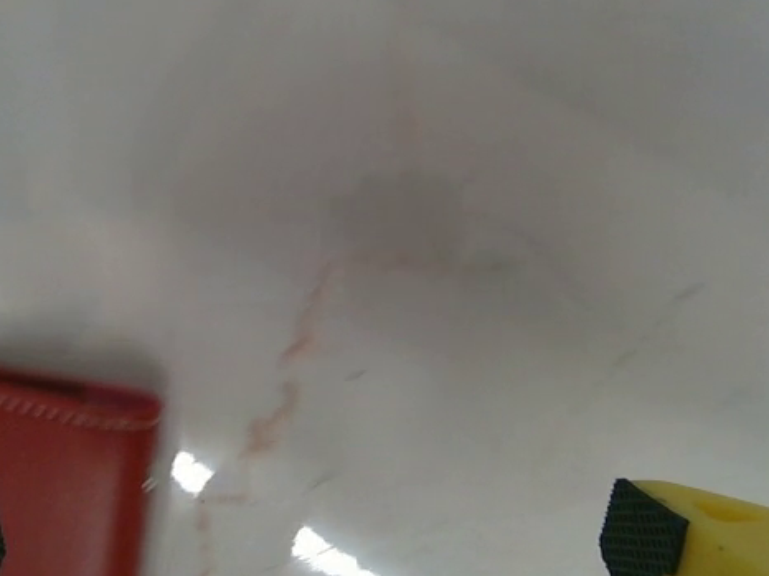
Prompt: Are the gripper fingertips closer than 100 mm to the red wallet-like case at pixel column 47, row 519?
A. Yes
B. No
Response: A.

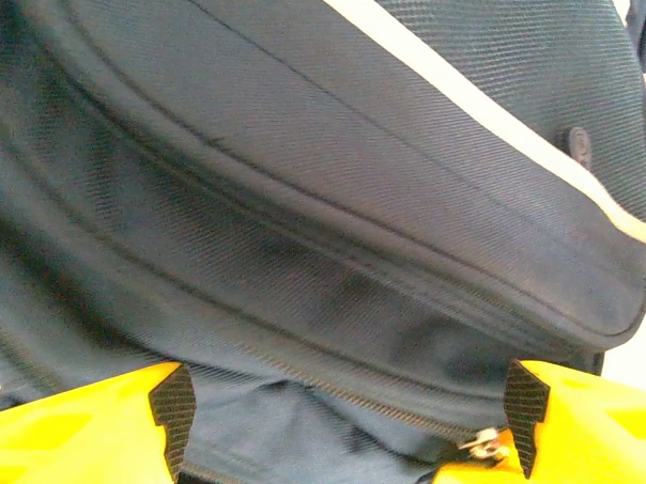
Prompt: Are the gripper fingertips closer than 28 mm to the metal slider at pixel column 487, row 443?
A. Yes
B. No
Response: B.

